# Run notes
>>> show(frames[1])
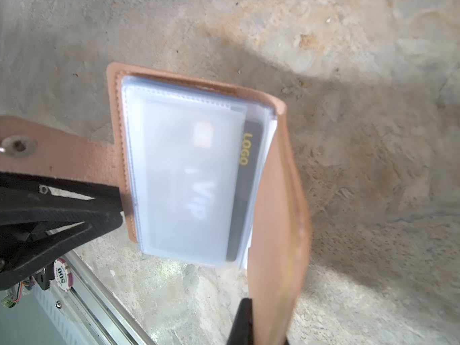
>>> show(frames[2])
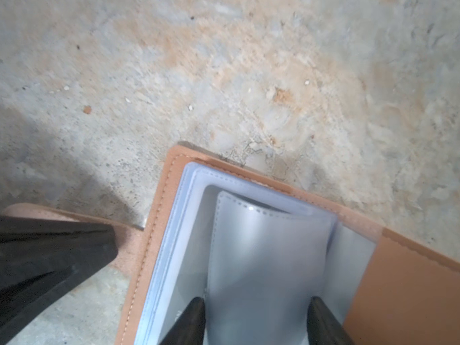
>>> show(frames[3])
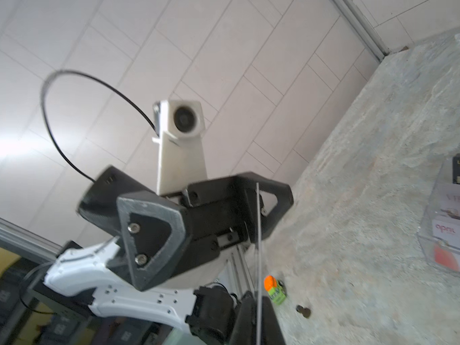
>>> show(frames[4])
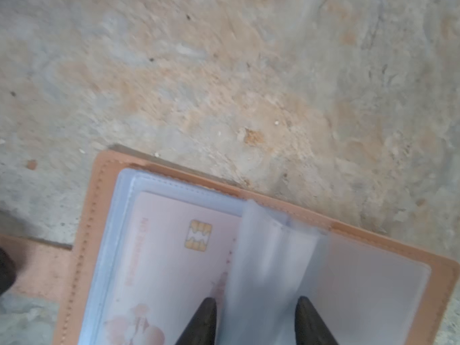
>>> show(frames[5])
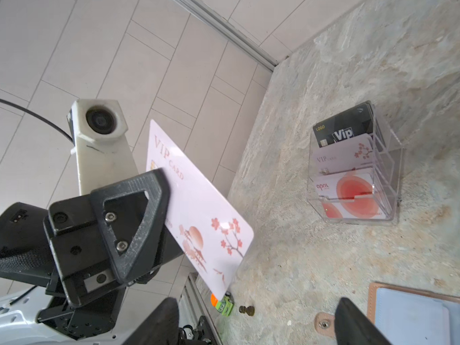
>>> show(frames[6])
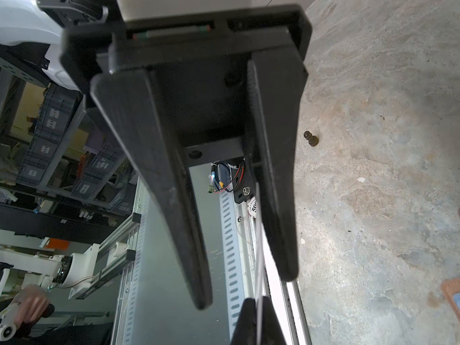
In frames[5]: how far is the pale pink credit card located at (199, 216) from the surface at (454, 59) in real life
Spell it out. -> thirty-four centimetres
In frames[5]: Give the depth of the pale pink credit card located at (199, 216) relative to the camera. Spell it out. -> thirteen centimetres
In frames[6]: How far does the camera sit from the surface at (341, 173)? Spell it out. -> thirty centimetres
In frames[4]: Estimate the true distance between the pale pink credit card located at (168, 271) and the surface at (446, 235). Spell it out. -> fifteen centimetres
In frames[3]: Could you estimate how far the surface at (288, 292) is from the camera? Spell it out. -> forty-seven centimetres
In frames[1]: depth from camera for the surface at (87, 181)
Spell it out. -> thirteen centimetres
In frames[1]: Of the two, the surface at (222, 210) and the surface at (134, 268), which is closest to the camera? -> the surface at (222, 210)
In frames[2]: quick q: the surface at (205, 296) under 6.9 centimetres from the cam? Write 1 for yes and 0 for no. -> 0
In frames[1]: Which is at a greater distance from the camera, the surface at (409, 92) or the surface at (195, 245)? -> the surface at (195, 245)
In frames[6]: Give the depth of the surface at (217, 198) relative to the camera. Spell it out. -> fifty centimetres
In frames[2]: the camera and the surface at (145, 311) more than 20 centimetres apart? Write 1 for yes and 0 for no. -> 0
